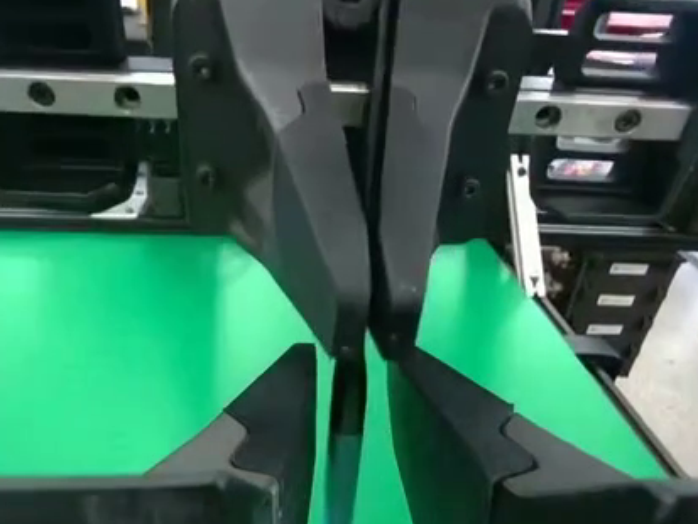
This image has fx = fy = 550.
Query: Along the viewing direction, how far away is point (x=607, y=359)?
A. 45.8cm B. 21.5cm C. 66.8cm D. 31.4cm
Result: A
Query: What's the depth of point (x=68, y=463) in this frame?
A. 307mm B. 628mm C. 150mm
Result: A
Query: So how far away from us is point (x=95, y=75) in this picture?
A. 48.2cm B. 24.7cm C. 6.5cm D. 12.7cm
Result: D
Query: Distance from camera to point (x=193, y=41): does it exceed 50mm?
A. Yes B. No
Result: A
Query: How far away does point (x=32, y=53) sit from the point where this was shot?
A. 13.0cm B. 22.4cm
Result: A
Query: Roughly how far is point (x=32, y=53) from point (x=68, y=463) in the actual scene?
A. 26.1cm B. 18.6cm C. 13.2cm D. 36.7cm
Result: A
